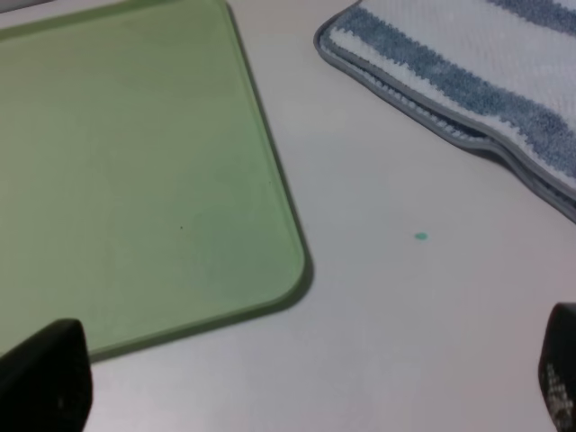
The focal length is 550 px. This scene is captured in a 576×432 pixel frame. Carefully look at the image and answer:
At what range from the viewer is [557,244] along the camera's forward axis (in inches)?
14.91

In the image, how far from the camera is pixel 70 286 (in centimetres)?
39.6

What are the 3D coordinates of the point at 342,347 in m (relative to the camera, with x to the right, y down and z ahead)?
(0.035, 0.085, 0.351)

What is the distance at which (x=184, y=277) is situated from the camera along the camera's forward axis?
0.388 meters

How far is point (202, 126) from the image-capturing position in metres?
0.471

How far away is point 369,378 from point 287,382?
51mm

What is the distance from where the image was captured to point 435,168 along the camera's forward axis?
42.7 centimetres

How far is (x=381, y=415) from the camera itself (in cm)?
32.6

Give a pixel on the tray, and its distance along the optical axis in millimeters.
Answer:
(135, 163), 454 millimeters

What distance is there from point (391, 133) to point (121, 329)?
25.9 cm

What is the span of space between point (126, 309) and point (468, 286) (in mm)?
232

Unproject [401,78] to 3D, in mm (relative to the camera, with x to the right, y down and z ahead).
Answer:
(94, -112, 454)

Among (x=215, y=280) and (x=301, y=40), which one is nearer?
(x=215, y=280)

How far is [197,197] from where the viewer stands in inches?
16.88

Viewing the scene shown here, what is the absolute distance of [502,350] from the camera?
1.116ft

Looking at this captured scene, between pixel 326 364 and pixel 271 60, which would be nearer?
pixel 326 364

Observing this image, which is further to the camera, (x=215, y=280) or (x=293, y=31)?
(x=293, y=31)

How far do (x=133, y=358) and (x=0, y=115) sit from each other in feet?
0.941
